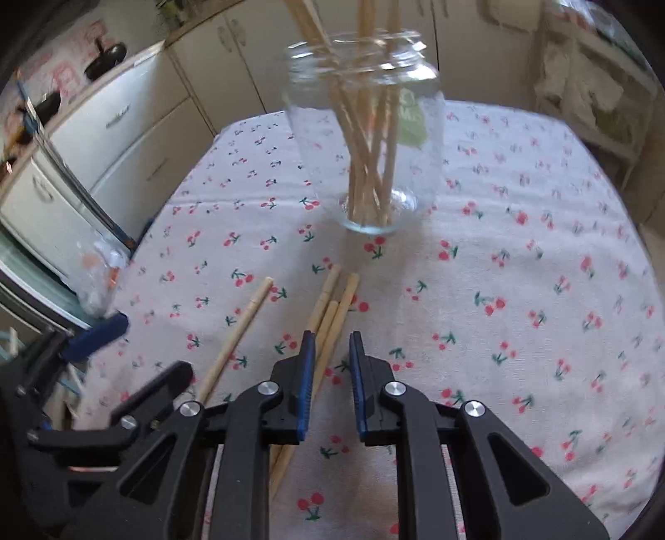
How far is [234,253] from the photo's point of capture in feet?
0.604

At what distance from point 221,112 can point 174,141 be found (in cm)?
27.5

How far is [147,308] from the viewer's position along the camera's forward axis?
17.5 centimetres

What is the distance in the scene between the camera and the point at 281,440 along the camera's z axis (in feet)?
0.214

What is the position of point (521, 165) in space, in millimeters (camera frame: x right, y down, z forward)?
(171, -104, 171)

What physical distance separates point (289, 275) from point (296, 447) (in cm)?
10.4

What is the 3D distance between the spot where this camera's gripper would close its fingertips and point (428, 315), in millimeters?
52

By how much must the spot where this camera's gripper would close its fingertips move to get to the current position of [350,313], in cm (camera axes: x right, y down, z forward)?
(0.8, -1.7, 1.2)

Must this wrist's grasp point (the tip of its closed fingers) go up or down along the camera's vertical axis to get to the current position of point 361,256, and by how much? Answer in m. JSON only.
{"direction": "up", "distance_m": 0.050}

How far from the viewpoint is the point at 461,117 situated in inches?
8.72

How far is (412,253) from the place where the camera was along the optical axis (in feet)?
0.500

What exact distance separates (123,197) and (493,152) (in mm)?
1197

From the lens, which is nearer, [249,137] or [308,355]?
[308,355]

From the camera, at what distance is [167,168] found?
930mm

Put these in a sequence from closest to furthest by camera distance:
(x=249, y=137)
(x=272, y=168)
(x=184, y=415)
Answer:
(x=184, y=415) → (x=272, y=168) → (x=249, y=137)

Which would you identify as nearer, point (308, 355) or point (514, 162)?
point (308, 355)

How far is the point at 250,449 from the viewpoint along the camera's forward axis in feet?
0.169

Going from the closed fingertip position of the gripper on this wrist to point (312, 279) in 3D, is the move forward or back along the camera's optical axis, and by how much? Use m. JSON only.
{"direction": "forward", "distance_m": 0.029}

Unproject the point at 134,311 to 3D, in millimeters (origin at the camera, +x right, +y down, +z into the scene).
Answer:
(-179, 30, 176)

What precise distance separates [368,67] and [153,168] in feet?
3.957

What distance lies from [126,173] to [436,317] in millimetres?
1194

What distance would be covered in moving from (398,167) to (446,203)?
0.194 feet

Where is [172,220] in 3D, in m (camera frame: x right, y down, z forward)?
(-0.174, -0.062, 0.229)

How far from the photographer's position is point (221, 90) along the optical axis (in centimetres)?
86.4

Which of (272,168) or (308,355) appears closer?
(308,355)

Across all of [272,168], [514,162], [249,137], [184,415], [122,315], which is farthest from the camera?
[249,137]

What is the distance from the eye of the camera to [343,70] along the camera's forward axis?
0.258 ft
